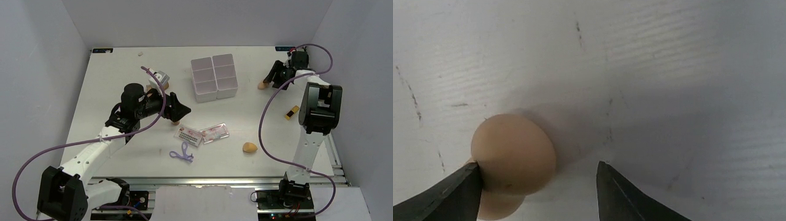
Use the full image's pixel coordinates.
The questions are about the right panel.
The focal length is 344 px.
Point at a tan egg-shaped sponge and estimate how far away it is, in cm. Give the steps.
Pixel: (512, 164)
Endpoints: (471, 155), (555, 155)
Apparent span = 555 − 471 = 84 px
Physical span ≈ 3.7 cm
Distance = focal length × physical span ÷ apparent span = 344 × 3.7 ÷ 84 = 15.2 cm
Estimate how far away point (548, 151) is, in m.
0.154
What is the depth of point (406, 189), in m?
0.217
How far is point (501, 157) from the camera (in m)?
0.145
